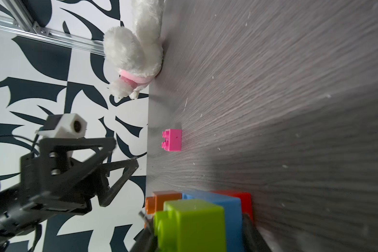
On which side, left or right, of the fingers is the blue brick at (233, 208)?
right
